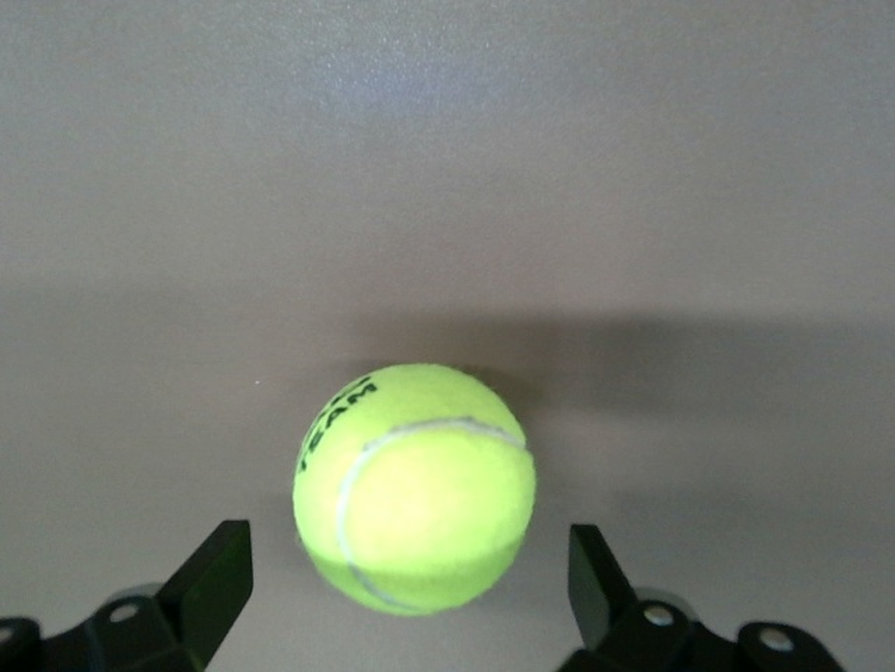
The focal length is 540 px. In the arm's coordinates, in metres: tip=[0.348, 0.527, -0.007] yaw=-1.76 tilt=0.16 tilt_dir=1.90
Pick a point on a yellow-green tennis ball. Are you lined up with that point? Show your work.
Yellow-green tennis ball: at (414, 490)
Where the gripper would land: (415, 535)
Gap right in the image: about 0.008 m
Gap up in the image: about 0.034 m
Image right, in the arm's axes = (cos(yaw), sin(yaw)) = (cos(-1.76), sin(-1.76)) = (-0.188, -0.982)
Image up, in the arm's axes = (-sin(yaw), cos(yaw)) = (0.982, -0.188)
Move = gap right * image right + gap up * image up = 0.008 * (-0.188, -0.982) + 0.034 * (0.982, -0.188) = (0.032, -0.014) m
New position = tip + move = (0.348, 0.527) + (0.032, -0.014) = (0.380, 0.513) m
Distance to move = sqrt(0.032^2 + (-0.014)^2) = 0.035 m
Lined up (within 0.02 m)? 0.035 >= 0.02, so no
